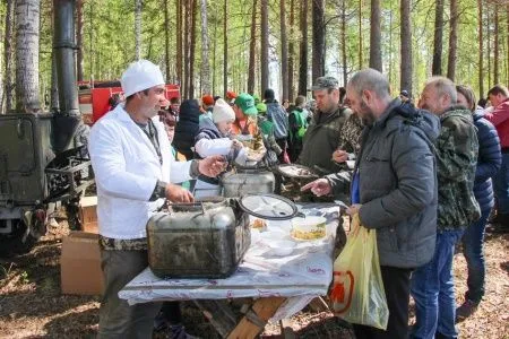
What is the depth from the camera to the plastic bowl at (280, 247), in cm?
304.3
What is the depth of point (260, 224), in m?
3.561
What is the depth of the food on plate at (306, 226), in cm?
327.1
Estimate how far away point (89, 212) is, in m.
5.660
